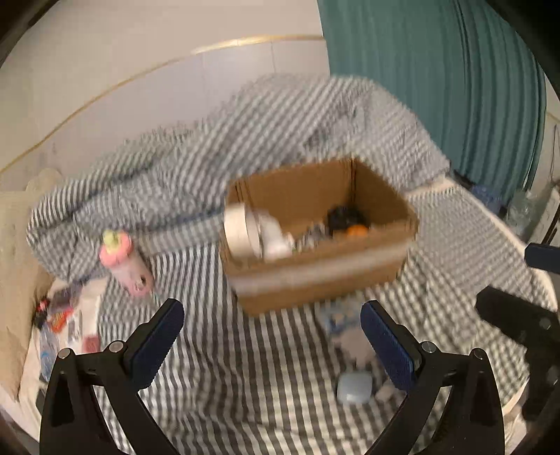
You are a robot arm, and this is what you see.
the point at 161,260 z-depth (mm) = 479
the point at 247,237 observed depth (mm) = 292
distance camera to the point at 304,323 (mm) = 319
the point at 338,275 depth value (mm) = 277
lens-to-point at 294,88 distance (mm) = 382
